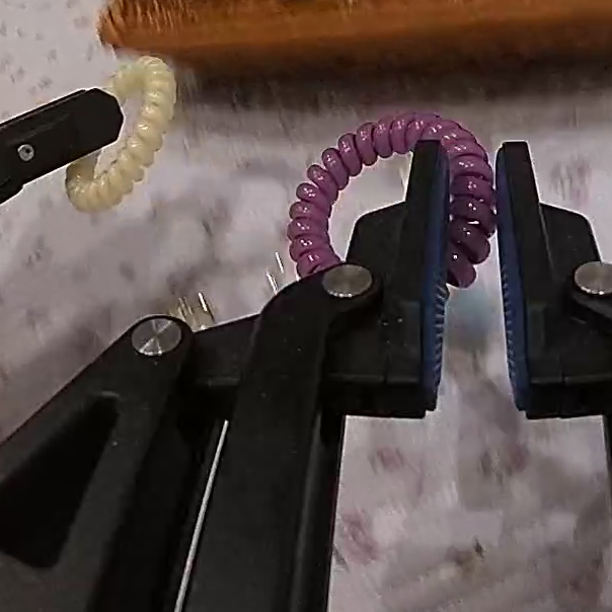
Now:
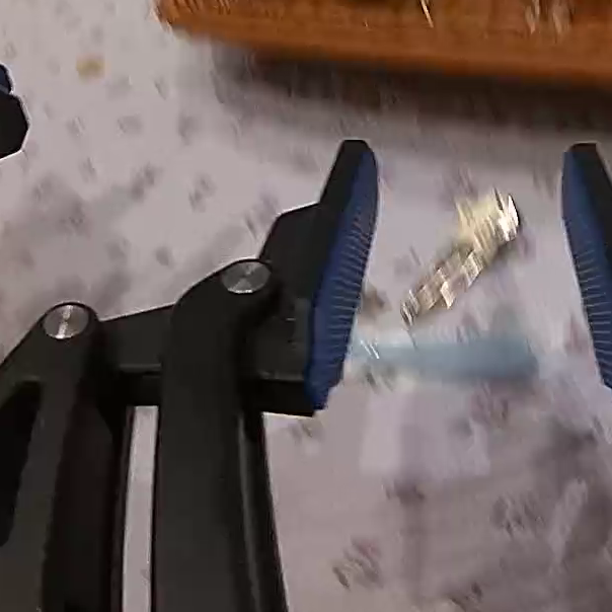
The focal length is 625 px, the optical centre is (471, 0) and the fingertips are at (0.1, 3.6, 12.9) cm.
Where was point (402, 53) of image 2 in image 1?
[330, 34]
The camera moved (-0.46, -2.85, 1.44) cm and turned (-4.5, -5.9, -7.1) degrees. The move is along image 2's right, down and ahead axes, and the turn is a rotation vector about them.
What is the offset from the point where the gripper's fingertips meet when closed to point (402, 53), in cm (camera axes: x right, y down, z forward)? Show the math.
Match in image 1: (330, 34)
Lens distortion: small
With the camera's turn undone = (330, 34) rotated by (4.5, 5.9, 7.1) degrees = (396, -29)
Shift in y = -29 − 53 = -82 px
Pixels from centre = -29 − 0 = -29 px
Depth = (focal length × move down − pixels from centre × move ahead) ÷ shift = (625 × (-2.85) − (-29) × 1.44) ÷ (-82) = (-1781.25 − (-41.76)) ÷ (-82) = -1739.49 ÷ (-82) = 21.2 cm
Right of the camera = (x − centre x) × depth ÷ focal length = (402 − 471) × 21.2 ÷ 625 = -2.3 cm
Down from the camera = (y − centre y) × depth ÷ focal length = (53 − 0) × 21.2 ÷ 625 = 1.8 cm
From the fingertips = (right, down, depth) − fingertips = (-2.3, 1.8, 21.2) − (0.1, 3.6, 12.9) = (-2.4, -1.8, 8.3) cm
Between the fingers? no
